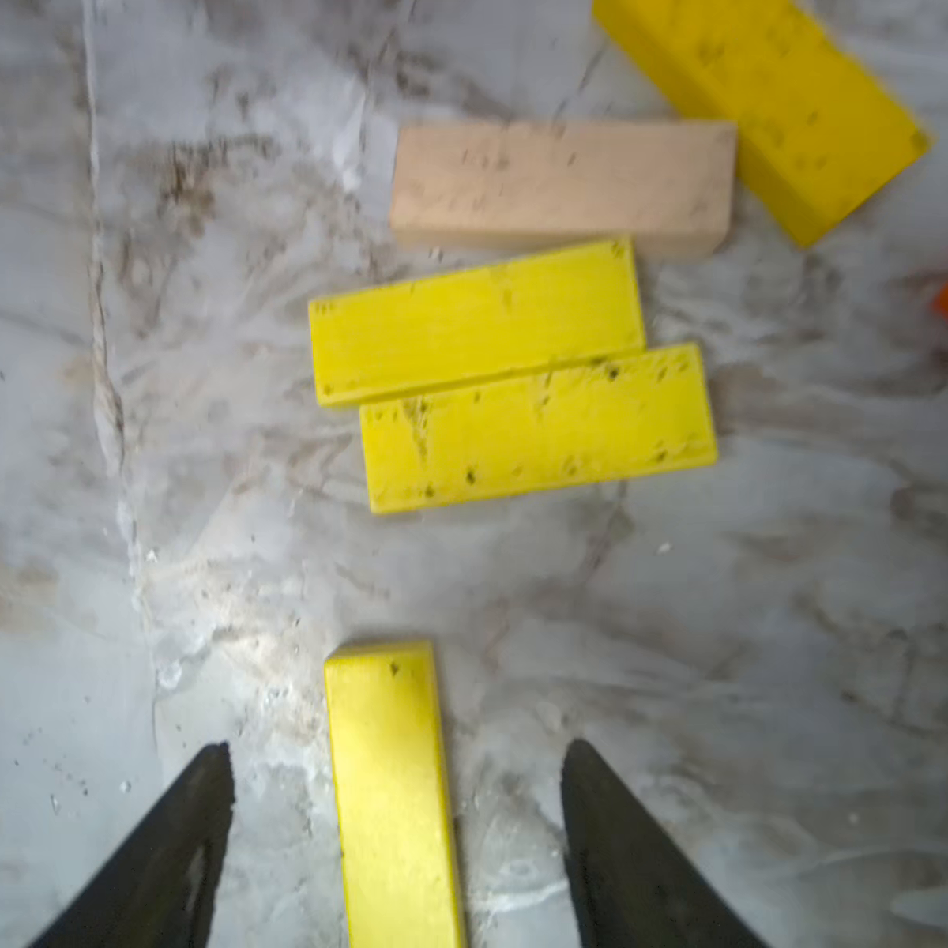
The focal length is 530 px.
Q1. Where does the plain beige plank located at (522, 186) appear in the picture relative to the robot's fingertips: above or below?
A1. above

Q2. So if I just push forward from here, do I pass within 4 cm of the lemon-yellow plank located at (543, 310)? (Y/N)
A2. N

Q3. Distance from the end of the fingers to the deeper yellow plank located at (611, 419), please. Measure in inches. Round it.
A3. 4 in

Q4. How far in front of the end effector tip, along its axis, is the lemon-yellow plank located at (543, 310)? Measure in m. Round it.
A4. 0.08 m

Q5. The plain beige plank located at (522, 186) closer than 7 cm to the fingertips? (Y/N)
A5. N

